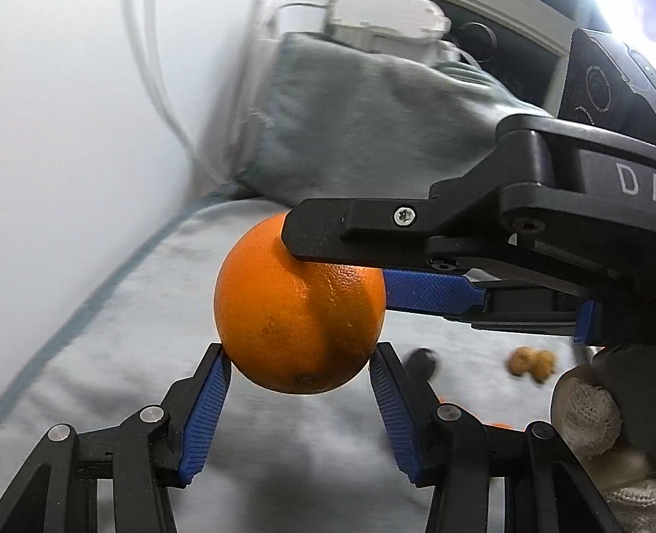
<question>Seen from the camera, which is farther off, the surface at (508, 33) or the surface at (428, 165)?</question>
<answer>the surface at (508, 33)</answer>
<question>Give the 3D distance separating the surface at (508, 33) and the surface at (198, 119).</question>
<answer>108.6cm</answer>
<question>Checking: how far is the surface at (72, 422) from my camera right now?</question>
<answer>12.7cm</answer>
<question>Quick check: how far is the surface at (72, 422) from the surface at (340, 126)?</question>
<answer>34.3cm</answer>
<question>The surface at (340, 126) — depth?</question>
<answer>32.5cm</answer>
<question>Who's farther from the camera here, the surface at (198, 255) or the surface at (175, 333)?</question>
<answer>the surface at (198, 255)</answer>
